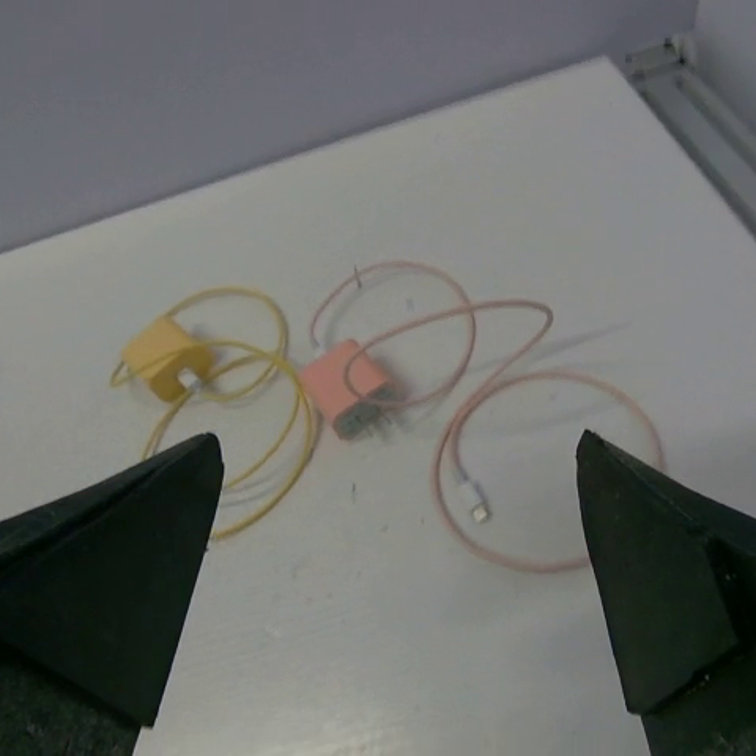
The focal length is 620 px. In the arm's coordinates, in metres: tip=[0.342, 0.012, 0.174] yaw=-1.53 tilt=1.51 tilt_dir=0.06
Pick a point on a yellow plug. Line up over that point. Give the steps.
Yellow plug: pixel (164, 350)
Where the gripper would land: (497, 628)
Offset right in the picture ≈ -0.197 m
Offset up in the picture ≈ 0.170 m
Picture right, in the arm's axes = (cos(yaw), sin(yaw)) = (cos(-1.53), sin(-1.53)) = (0.041, -0.999)
Picture up, in the arm's axes = (-sin(yaw), cos(yaw)) = (0.999, 0.041)
Move = offset right · picture right + offset up · picture up = -0.197 · (0.041, -0.999) + 0.170 · (0.999, 0.041) = (0.162, 0.204) m
Goal = tip + move = (0.342, 0.012) + (0.162, 0.204) = (0.504, 0.216) m
Length of the move = √(0.162² + 0.204²) = 0.260 m
Lined up before moving (within 0.02 m)? 0.260 ≥ 0.02, so no
